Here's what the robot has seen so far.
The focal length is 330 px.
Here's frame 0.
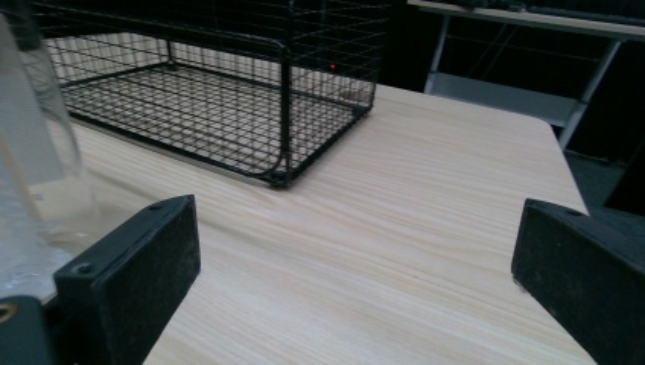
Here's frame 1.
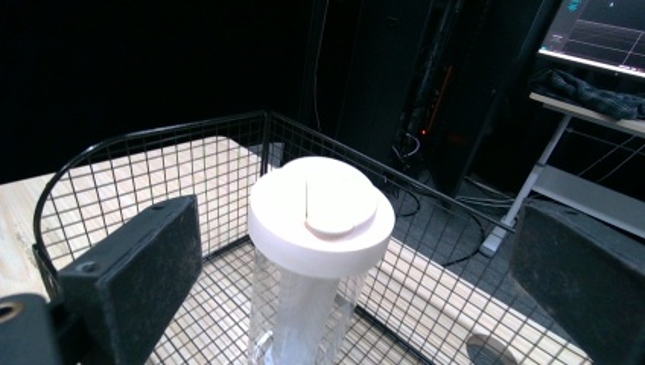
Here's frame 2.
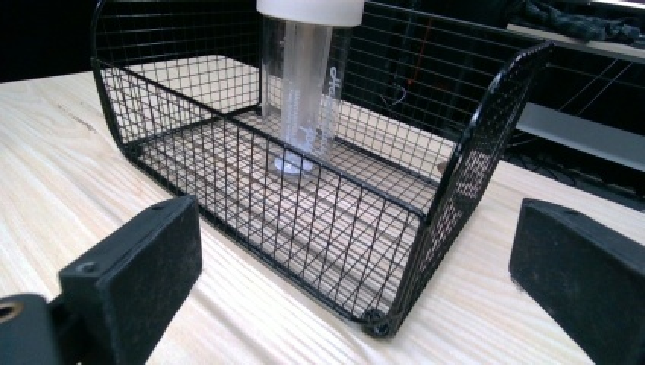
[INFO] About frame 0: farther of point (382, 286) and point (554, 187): point (554, 187)
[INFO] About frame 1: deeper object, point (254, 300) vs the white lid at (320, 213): point (254, 300)
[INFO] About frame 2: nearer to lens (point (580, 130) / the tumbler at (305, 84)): tumbler at (305, 84)
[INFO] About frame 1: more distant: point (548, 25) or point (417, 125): point (417, 125)
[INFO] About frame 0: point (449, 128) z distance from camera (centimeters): 39.2
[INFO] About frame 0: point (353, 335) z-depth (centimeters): 15.8
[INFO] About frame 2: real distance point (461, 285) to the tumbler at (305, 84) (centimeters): 20.2
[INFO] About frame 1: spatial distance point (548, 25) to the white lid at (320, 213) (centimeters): 168.7
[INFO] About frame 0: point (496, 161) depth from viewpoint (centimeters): 32.8
